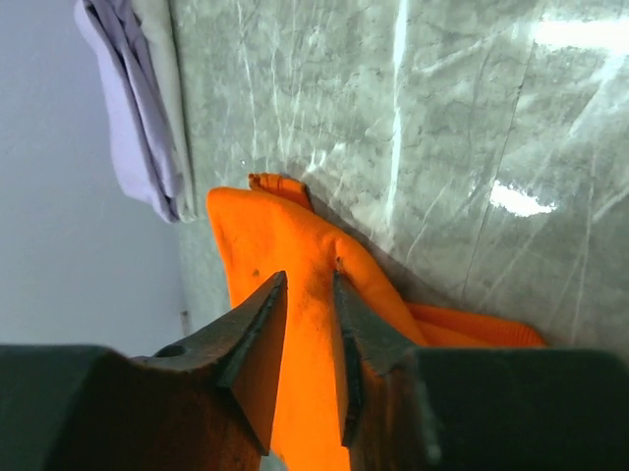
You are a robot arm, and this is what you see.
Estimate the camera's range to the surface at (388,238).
138 mm.
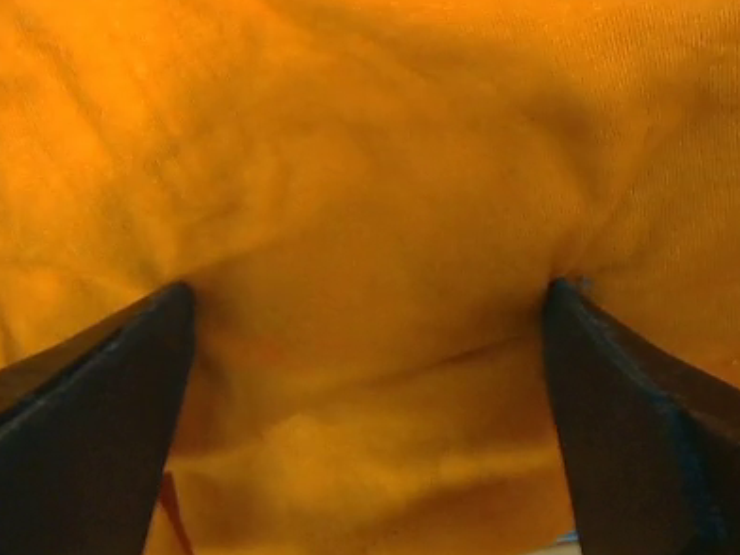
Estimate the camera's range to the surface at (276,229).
127 mm.
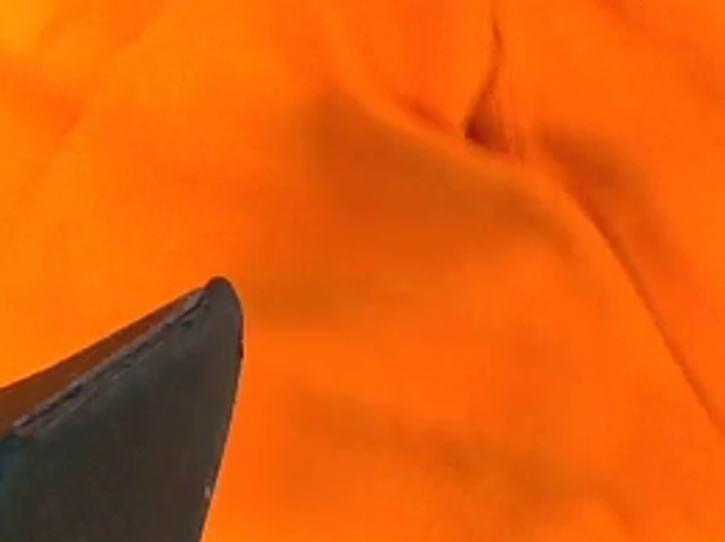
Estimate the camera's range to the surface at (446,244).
216 mm.
